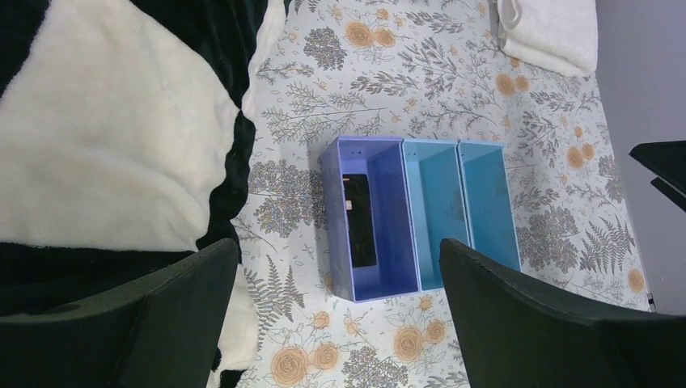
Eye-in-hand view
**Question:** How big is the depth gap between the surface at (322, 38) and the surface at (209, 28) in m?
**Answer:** 0.214

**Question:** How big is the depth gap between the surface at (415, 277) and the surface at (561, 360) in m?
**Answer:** 0.295

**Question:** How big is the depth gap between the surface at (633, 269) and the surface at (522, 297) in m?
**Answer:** 0.522

